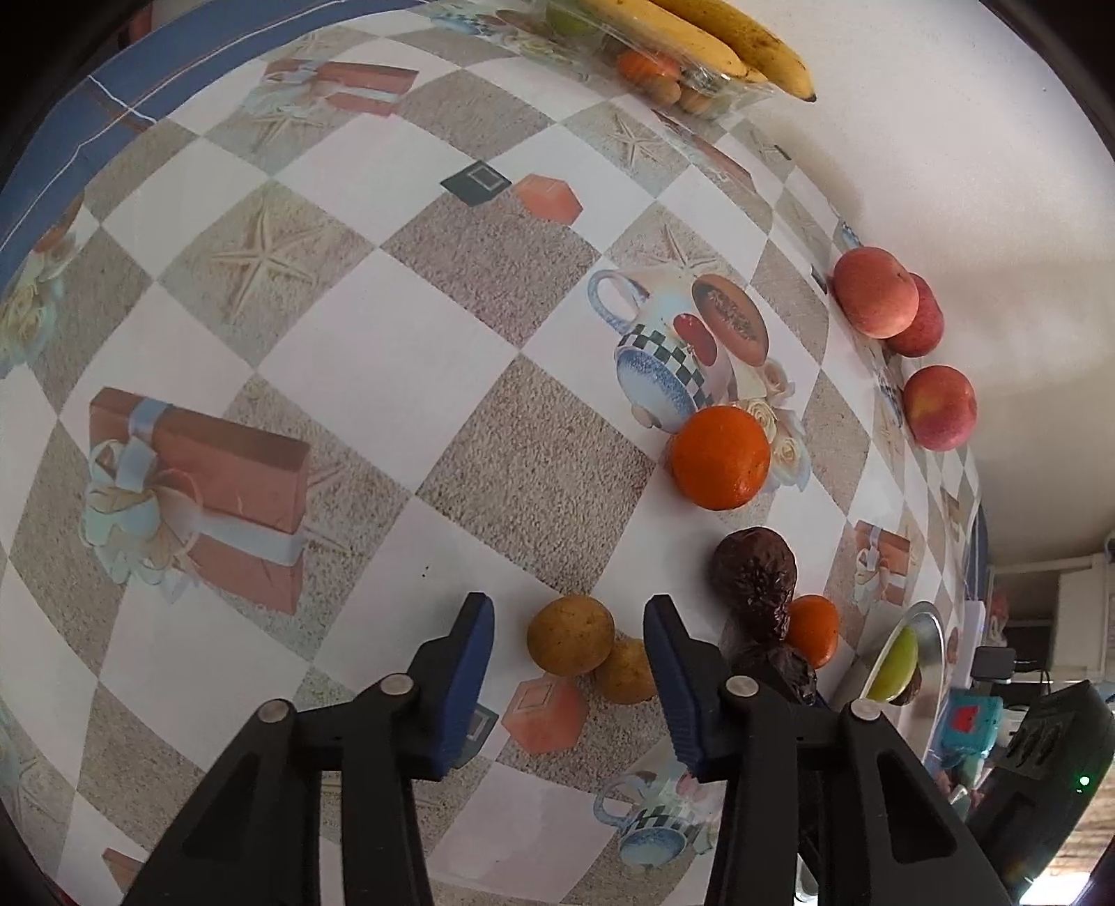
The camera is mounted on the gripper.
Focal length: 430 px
Reading the image from its left edge, does the dark wrinkled fruit at pixel <752, 567> come later than the small tan fruit at pixel <571, 637>?
yes
Does nudging the small tan fruit at pixel <571, 637> on its right side, as the camera sees it, move it farther or closer, relative to the dark wrinkled fruit at pixel <752, 567>?
farther
